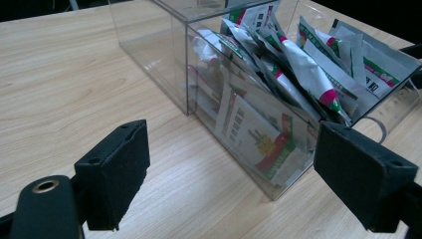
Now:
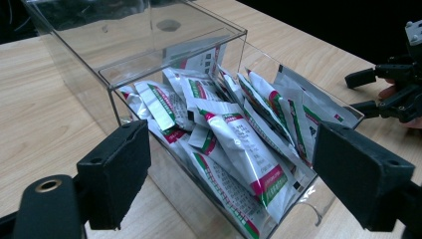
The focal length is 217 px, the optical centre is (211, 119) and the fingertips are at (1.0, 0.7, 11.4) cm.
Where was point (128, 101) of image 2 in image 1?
[193, 43]
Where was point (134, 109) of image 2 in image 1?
[199, 50]
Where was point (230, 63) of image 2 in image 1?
[281, 21]
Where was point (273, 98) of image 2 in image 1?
[331, 43]
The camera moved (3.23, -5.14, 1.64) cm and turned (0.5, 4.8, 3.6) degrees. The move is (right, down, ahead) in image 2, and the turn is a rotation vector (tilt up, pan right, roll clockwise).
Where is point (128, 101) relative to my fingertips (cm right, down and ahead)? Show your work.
Match in image 1: (193, 43)
Lens distortion: small
With the camera's turn undone = (193, 43) rotated by (-0.5, -4.8, -3.6) degrees = (170, 46)
Disparity in y = 46 - 101 = -55 px
Pixels from centre = 46 - 119 = -73 px
Depth = (focal length * move down - pixels from centre * move ahead) / disparity = (217 * (-5.14) - (-73) * 1.64) / (-55) = (-1115.38 - (-119.72)) / (-55) = -995.66 / (-55) = 18.1 cm
Right of the camera = (x - centre x) * depth / focal length = (128 - 211) * 18.1 / 217 = -6.9 cm
Down from the camera = (y - centre y) * depth / focal length = (101 - 119) * 18.1 / 217 = -1.5 cm
Offset = (right, down, depth) - fingertips = (-6.9, -1.5, 18.1) - (1.0, 0.7, 11.4) = (-7.9, -2.2, 6.7) cm
Between the fingers? no
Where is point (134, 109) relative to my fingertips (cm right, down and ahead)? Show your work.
Match in image 1: (199, 50)
Lens distortion: small
With the camera's turn undone = (199, 50) rotated by (-0.5, -4.8, -3.6) degrees = (176, 53)
Disparity in y = 53 - 109 = -56 px
Pixels from centre = 53 - 119 = -66 px
Depth = (focal length * move down - pixels from centre * move ahead) / disparity = (217 * (-5.14) - (-66) * 1.64) / (-56) = (-1115.38 - (-108.24)) / (-56) = -1007.14 / (-56) = 18.0 cm
Right of the camera = (x - centre x) * depth / focal length = (134 - 211) * 18.0 / 217 = -6.4 cm
Down from the camera = (y - centre y) * depth / focal length = (109 - 119) * 18.0 / 217 = -0.8 cm
Offset = (right, down, depth) - fingertips = (-6.4, -0.8, 18.0) - (1.0, 0.7, 11.4) = (-7.4, -1.5, 6.6) cm
Between the fingers? no
